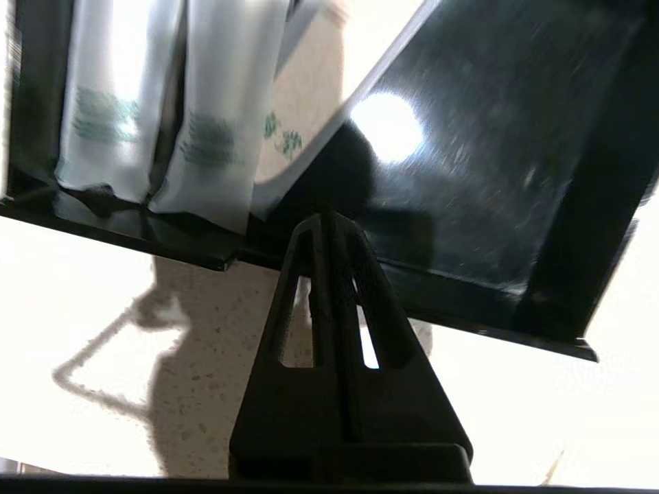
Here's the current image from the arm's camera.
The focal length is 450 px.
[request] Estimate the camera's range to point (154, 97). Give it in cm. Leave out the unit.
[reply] 15.4
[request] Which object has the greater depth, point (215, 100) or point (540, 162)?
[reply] point (540, 162)
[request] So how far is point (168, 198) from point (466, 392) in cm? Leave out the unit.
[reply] 15.8
